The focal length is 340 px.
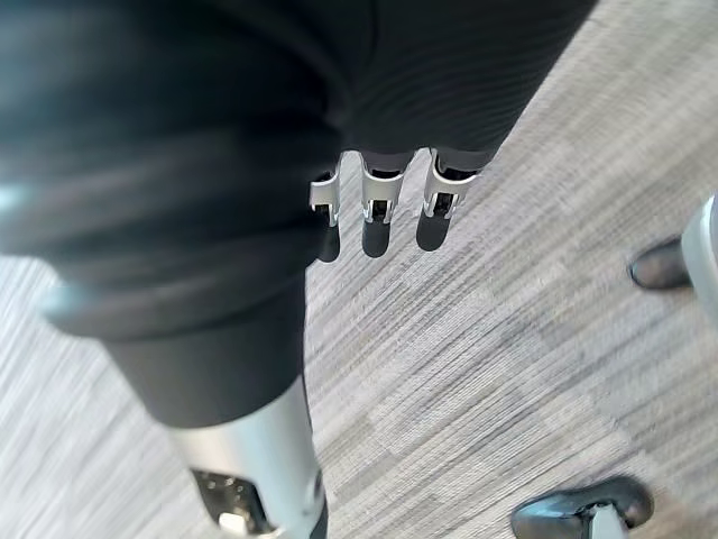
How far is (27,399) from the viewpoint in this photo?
116.8 centimetres

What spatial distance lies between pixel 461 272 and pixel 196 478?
569mm

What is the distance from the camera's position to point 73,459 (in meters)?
1.041

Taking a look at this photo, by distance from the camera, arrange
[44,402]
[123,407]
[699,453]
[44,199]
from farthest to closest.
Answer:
[44,402]
[123,407]
[699,453]
[44,199]

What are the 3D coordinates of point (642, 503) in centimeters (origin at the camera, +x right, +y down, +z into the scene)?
(41.2, 31.0, 47.4)

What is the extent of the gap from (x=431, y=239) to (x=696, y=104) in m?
0.566

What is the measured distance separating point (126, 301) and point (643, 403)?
0.652 meters

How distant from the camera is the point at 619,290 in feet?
1.639

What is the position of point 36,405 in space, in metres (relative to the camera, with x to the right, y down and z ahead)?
(-1.068, 0.413, 1.142)

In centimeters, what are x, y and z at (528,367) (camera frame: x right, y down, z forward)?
(28.5, 13.4, 54.5)

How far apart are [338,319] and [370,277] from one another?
0.354 feet

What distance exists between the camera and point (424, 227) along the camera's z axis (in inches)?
7.13

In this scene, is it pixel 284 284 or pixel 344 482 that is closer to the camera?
pixel 284 284

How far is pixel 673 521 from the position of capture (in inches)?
18.44

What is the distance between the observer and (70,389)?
3.474ft

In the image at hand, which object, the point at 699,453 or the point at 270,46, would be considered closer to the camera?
the point at 270,46

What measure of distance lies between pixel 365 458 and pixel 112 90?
0.717 m

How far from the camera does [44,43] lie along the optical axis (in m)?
0.034

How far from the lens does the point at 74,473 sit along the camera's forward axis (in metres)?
1.038

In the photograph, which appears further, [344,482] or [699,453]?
[344,482]

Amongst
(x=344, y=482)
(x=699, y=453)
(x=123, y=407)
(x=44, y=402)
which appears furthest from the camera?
(x=44, y=402)

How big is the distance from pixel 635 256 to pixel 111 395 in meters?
1.249

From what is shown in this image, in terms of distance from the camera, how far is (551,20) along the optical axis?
0.198 ft
